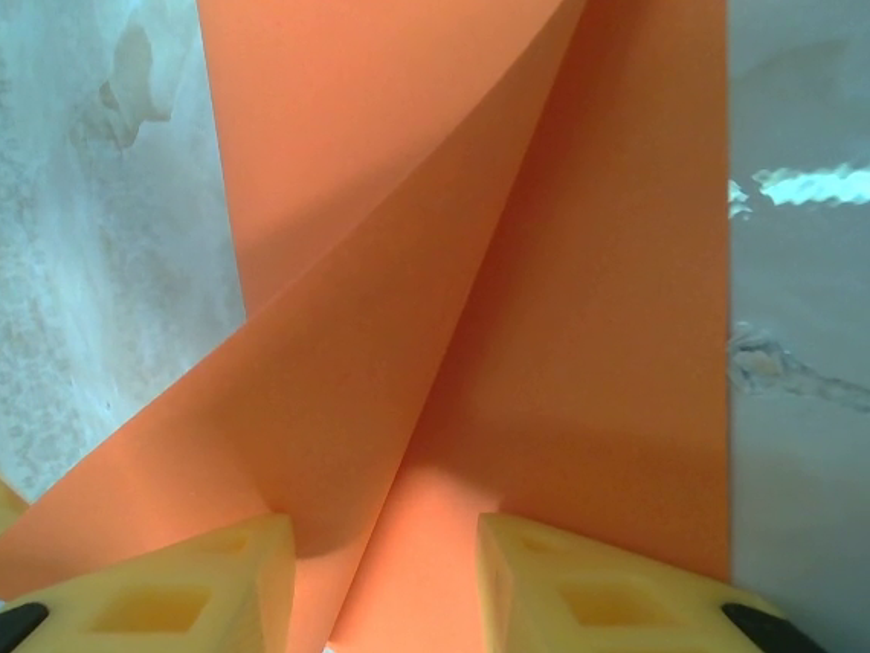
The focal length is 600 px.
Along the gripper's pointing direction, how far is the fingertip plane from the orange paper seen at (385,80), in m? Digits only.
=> 0.028
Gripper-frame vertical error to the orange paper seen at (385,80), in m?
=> 0.065 up
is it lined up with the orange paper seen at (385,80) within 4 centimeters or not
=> no
